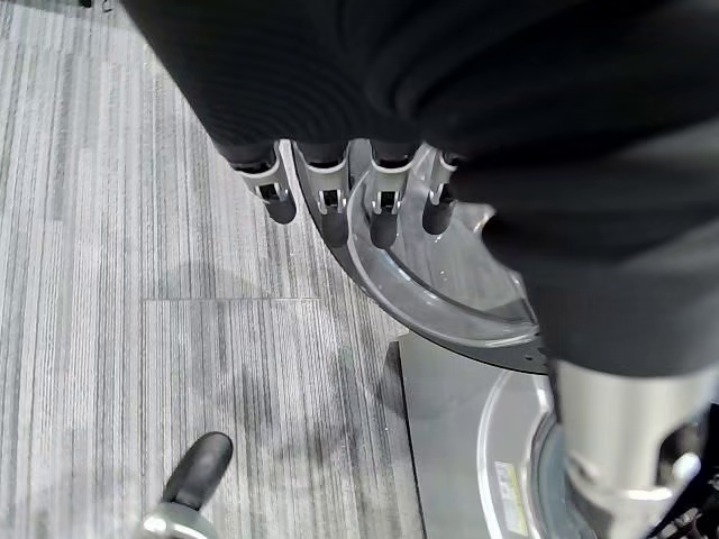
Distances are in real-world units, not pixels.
The distance of point 125,522 from point 694,356 is about sixty-nine centimetres.
Straight-line distance, point 297,449 to point 392,217: fifty-eight centimetres.
Point 392,217 and point 297,449 differ in depth, and the closer of them is point 392,217.
